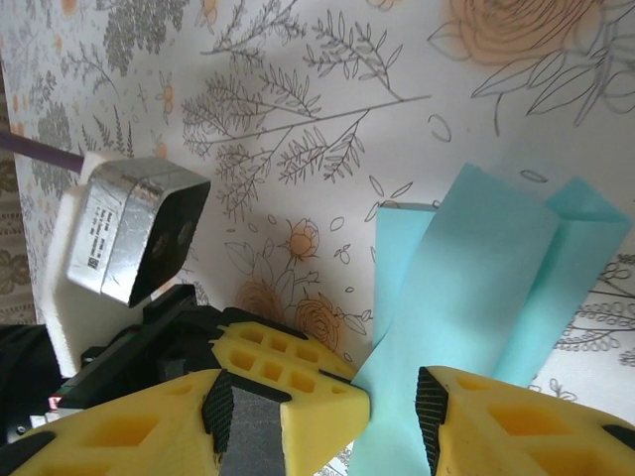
Point (124, 136): more than 45 centimetres from the lens or not? -> No.
Depth of point (575, 152) from the viewer? -> 10.2 centimetres.
Of point (571, 57) and point (333, 299), which sits deeper in the scene? -> Point (333, 299).
